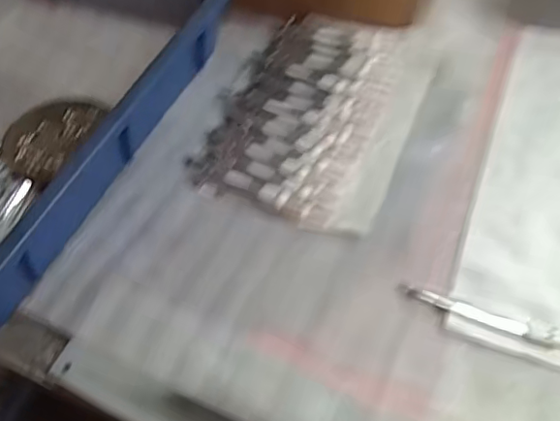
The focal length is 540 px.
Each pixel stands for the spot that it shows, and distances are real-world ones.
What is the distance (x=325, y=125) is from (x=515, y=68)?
0.689 ft

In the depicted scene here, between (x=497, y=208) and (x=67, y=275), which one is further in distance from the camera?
(x=497, y=208)

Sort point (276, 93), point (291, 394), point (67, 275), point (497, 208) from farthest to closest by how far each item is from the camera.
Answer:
1. point (276, 93)
2. point (497, 208)
3. point (67, 275)
4. point (291, 394)

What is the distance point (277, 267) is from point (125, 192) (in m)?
0.154

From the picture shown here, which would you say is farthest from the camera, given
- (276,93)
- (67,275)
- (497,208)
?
(276,93)

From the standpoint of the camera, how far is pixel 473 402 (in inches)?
15.41

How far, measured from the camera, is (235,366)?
38.4cm

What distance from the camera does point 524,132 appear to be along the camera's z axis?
0.563 meters

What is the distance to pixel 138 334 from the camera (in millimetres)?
388

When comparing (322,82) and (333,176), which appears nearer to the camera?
(333,176)

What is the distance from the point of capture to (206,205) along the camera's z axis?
0.486 m

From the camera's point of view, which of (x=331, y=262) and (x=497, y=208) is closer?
(x=331, y=262)

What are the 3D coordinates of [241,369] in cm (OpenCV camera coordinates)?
(-2.7, 11.4, 38.3)

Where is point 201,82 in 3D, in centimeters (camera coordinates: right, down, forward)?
(-8.5, -13.0, 58.3)

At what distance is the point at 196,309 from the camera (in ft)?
1.344

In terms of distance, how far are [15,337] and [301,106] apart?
13.31 inches

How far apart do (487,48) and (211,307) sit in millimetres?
409

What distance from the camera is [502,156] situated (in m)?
0.542

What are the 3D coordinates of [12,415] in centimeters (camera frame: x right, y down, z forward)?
(-24.3, 18.6, 44.3)

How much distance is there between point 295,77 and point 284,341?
28.6 cm

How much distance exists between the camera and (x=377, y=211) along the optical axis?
1.611ft

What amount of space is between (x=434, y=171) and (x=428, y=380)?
19.9 centimetres

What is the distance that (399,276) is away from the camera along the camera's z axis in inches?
17.85
